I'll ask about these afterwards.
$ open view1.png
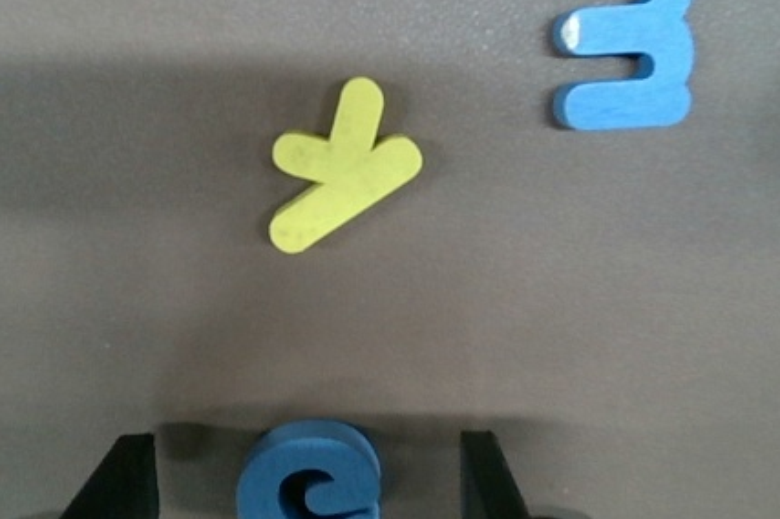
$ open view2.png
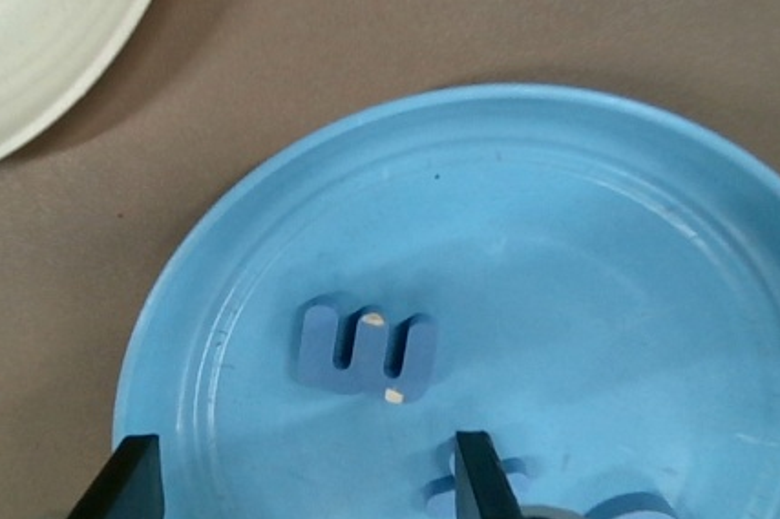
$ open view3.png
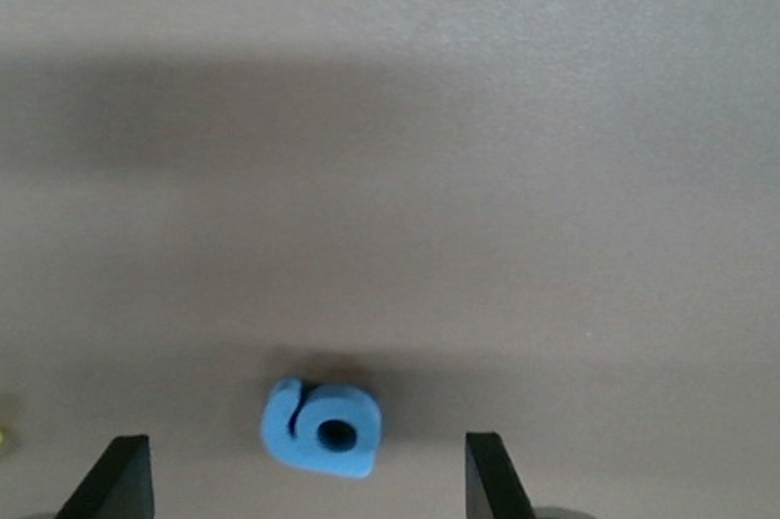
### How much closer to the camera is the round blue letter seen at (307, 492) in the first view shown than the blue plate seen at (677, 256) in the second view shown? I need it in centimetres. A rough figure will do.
4 centimetres

